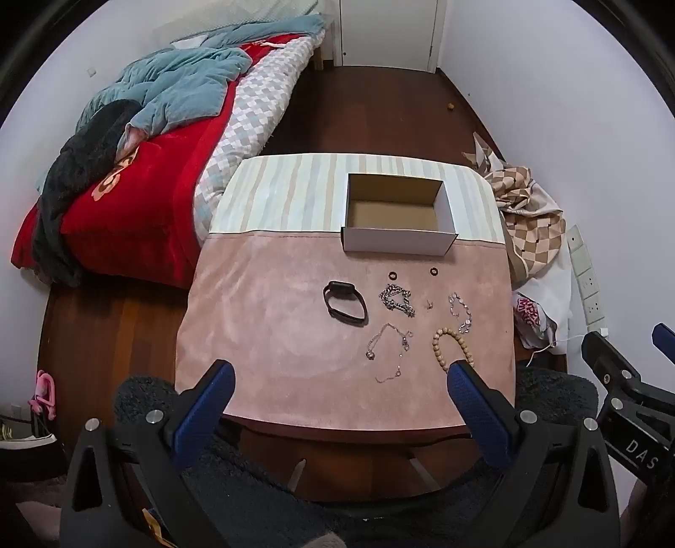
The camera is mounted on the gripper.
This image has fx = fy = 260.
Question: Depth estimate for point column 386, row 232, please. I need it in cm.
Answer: 37.6 centimeters

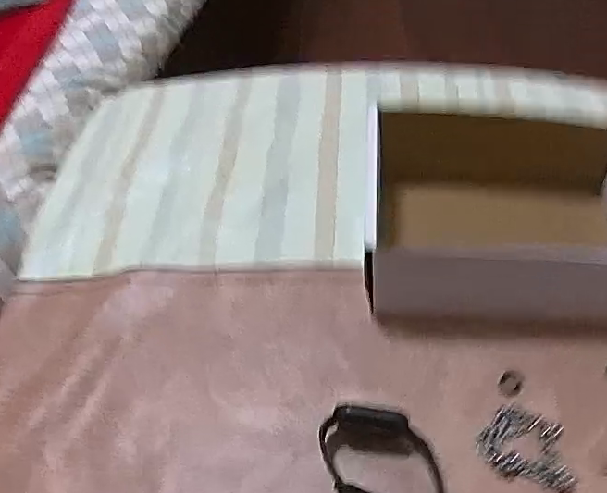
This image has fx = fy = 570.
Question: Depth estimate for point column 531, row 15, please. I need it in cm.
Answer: 138.7 centimeters

